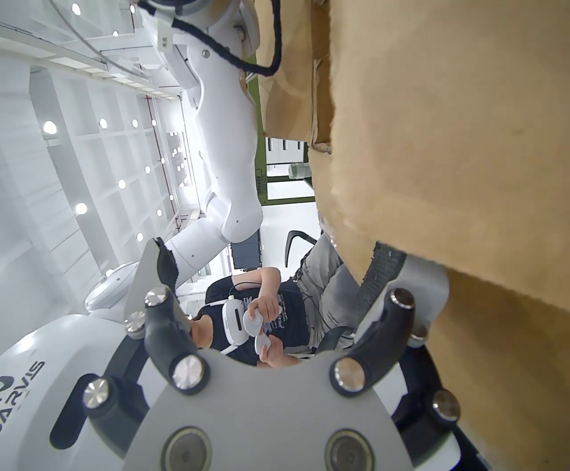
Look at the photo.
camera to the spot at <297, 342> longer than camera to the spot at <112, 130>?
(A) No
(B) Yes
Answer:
A
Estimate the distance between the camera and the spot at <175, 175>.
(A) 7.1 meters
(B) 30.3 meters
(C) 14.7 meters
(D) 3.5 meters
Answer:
A
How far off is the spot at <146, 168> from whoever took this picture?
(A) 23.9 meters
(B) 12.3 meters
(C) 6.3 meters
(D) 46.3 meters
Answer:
C
